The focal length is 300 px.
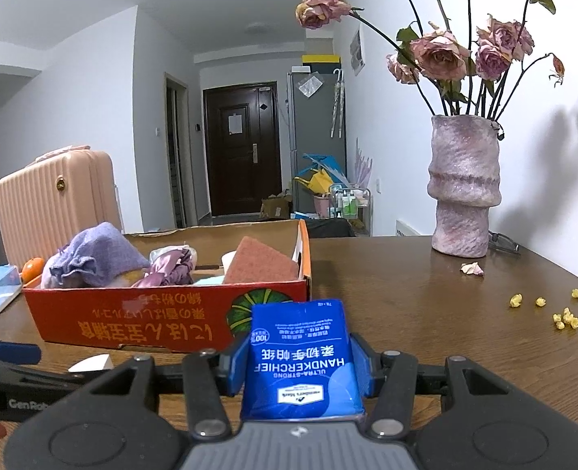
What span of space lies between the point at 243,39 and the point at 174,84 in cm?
120.4

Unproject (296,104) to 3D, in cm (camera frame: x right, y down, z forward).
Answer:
(6.1, -130.4, 282.7)

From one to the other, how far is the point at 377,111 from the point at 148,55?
8.150 ft

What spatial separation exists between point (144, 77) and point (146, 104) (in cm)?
30.5

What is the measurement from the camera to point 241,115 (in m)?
4.531

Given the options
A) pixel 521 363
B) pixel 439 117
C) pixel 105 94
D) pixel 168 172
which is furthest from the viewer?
pixel 168 172

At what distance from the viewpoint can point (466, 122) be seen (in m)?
0.390

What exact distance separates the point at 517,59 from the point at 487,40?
0.248ft

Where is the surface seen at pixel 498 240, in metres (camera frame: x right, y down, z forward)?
(0.408, 0.000, 0.489)

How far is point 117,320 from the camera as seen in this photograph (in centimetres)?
24.3

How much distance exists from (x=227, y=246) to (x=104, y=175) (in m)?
0.338

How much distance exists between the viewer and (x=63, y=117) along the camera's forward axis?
234.0 centimetres

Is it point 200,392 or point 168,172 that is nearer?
point 200,392

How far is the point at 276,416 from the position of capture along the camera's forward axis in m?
0.101

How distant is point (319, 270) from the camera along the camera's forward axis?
0.438 m

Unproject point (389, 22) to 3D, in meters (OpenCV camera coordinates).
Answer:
(0.499, -1.120, 1.220)

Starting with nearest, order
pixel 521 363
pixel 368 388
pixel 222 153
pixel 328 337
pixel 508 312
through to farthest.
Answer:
pixel 368 388 → pixel 328 337 → pixel 521 363 → pixel 508 312 → pixel 222 153

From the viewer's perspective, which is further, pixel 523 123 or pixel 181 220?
pixel 181 220

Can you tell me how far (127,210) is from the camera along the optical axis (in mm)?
2649

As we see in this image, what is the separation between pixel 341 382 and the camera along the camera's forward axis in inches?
4.35

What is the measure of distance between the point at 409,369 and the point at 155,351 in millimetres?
249

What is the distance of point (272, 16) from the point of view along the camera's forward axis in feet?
9.798

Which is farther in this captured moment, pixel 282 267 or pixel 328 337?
pixel 282 267
